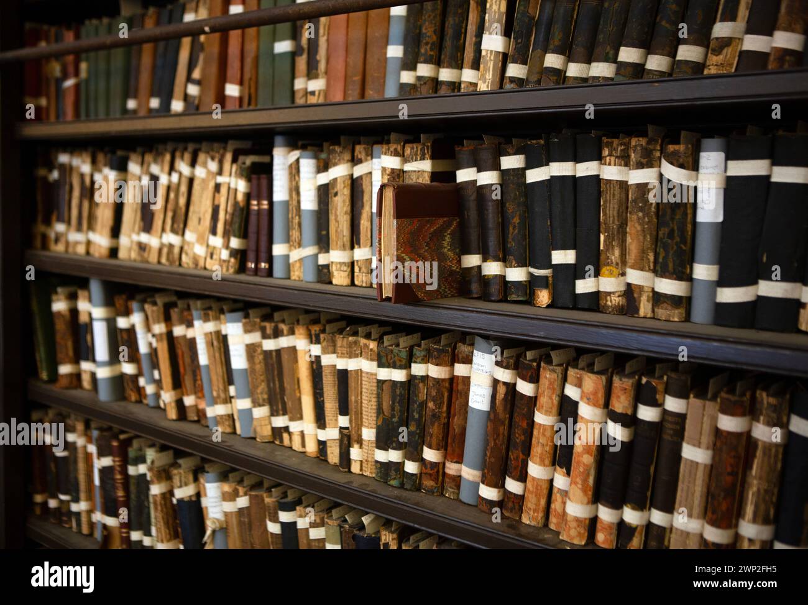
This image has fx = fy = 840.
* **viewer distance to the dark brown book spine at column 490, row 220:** 5.3 ft.
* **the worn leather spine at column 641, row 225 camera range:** 4.8 ft.
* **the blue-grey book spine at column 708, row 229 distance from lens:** 4.7 ft.
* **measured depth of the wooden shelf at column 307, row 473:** 6.1 ft.
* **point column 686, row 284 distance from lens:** 4.8 ft.
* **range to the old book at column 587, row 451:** 5.0 ft.
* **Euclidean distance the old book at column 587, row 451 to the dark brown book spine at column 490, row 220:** 1.5 ft.
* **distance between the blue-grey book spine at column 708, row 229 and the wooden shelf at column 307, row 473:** 3.2 ft.
